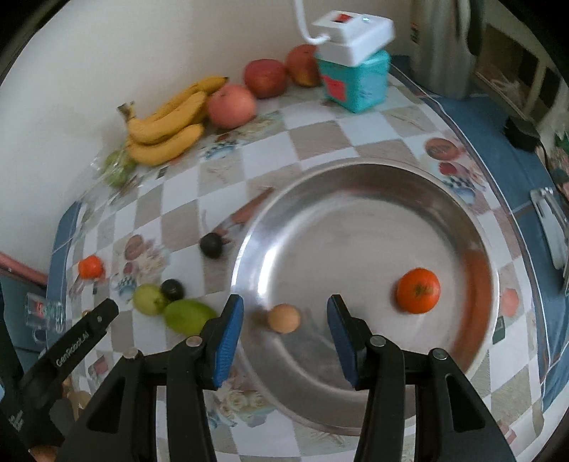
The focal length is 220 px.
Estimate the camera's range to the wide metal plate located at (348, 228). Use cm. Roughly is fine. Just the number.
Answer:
20
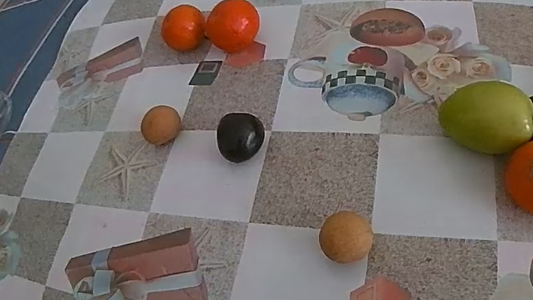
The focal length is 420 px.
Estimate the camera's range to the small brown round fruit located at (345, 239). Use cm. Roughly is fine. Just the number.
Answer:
19
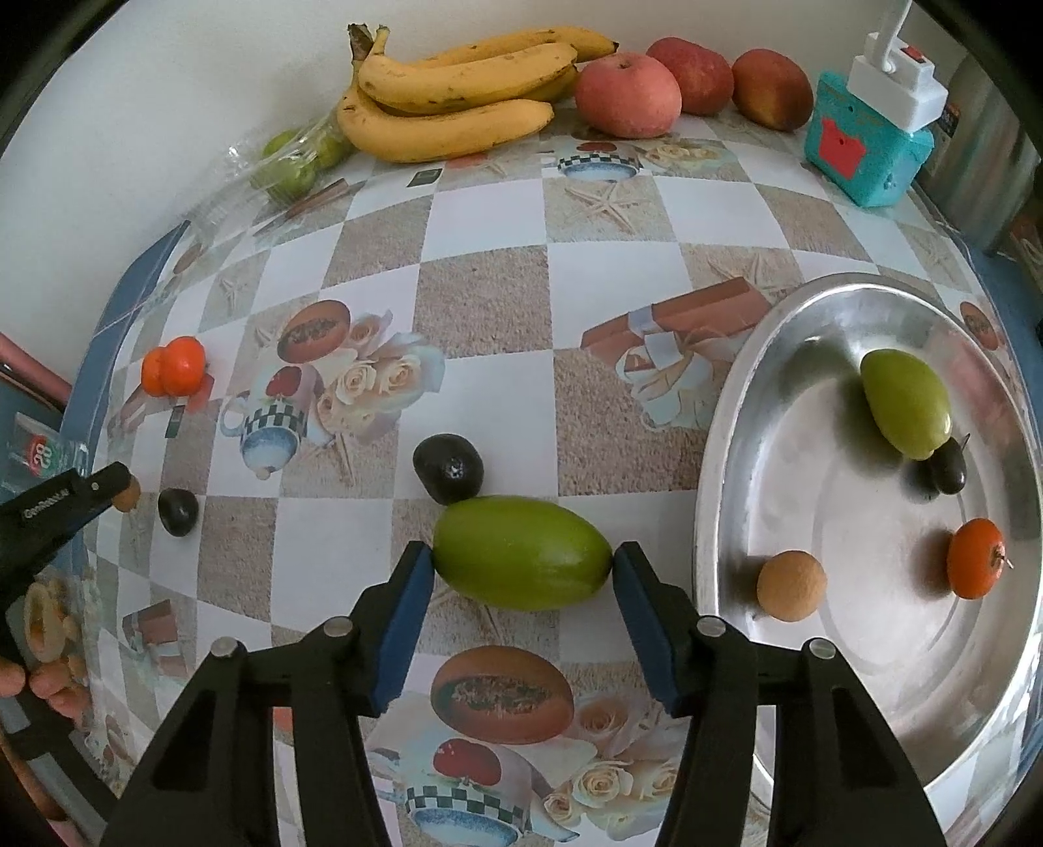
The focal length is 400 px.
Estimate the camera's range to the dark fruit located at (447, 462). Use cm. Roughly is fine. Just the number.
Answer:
13
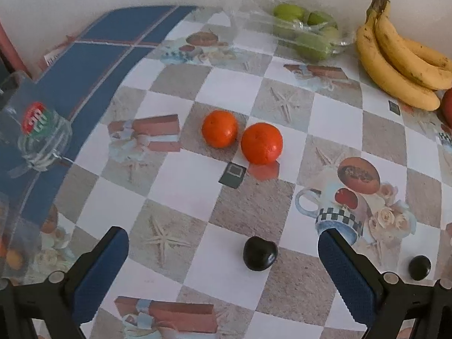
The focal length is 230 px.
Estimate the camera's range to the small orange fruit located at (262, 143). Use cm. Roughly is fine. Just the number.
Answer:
20
